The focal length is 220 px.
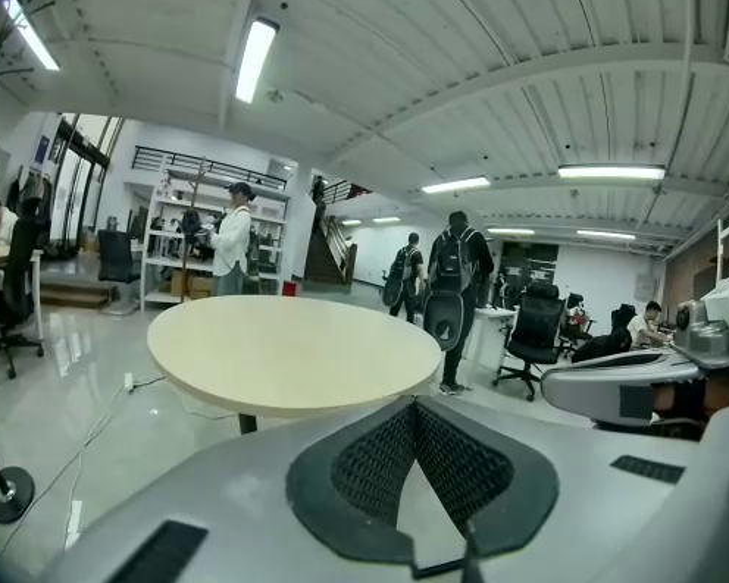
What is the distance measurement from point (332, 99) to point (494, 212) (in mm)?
4344

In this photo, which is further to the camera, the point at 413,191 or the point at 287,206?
the point at 413,191

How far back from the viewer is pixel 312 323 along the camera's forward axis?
844 mm

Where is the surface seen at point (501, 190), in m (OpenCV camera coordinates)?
(2.302, -1.783, 3.143)

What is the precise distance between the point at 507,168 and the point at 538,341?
2.63m

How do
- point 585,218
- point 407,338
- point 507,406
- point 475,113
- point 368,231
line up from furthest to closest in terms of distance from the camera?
point 368,231 > point 585,218 > point 475,113 > point 507,406 > point 407,338

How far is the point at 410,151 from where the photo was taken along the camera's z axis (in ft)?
10.09

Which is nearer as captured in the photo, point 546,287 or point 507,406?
point 507,406

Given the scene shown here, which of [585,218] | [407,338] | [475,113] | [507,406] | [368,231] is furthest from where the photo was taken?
[368,231]

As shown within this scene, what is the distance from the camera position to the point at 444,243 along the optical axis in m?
1.66

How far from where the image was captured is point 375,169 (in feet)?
13.19

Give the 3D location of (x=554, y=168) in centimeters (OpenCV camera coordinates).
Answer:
(261.0, -179.9, 217.0)

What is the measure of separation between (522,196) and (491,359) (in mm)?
3145

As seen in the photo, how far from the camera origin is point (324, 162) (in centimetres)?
388.6

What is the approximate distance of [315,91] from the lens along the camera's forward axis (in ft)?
6.98

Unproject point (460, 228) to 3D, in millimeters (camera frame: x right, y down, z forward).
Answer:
(772, -523, 1655)

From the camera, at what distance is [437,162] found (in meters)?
3.17

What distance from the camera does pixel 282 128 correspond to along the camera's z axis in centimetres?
309.1

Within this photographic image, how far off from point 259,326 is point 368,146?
11.009ft

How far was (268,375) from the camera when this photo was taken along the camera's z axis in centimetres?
44.3

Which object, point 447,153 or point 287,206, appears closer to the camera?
point 447,153

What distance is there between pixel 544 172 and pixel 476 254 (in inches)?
96.13

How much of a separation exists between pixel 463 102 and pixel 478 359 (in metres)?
2.48
